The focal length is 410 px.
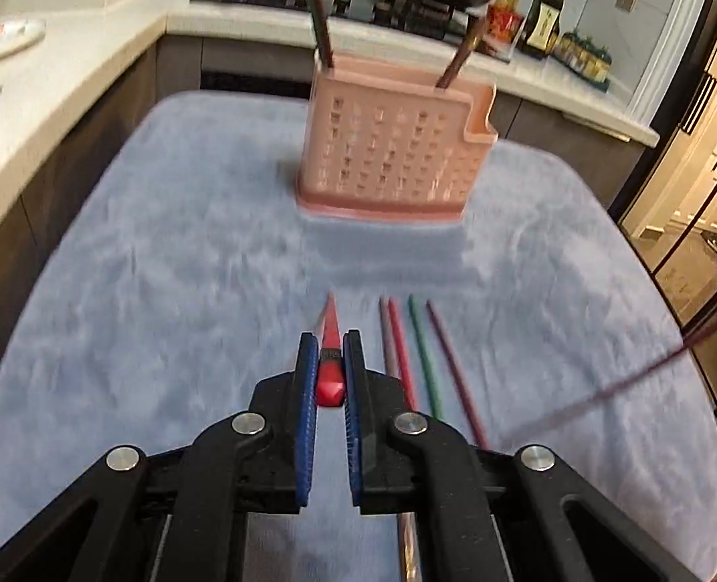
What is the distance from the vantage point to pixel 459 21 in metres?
0.947

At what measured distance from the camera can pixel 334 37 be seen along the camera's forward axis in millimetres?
674

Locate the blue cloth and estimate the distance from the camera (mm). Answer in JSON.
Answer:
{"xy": [168, 284], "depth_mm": 302}

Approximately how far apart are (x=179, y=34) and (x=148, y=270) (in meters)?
0.590

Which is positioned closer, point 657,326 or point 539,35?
point 657,326

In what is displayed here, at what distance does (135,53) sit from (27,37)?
19.6cm

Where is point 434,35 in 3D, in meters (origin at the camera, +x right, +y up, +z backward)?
(0.190, 0.591, -0.818)

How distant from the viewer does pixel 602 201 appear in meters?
1.126

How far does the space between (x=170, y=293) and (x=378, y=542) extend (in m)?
0.234

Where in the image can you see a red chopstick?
(330, 338)

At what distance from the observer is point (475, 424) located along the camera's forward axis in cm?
28.6

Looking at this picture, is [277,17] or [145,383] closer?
[145,383]

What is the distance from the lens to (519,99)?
2.722ft

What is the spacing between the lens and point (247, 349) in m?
0.287

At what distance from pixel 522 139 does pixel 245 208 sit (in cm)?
80.6

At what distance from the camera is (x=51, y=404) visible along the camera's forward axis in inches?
8.39

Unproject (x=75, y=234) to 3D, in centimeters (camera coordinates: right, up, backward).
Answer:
(-25.4, 4.4, -30.5)

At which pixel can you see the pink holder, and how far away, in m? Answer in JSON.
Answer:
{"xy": [396, 144], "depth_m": 0.355}

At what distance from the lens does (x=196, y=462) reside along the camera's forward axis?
0.219 feet

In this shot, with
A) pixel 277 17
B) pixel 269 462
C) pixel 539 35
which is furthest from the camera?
pixel 539 35
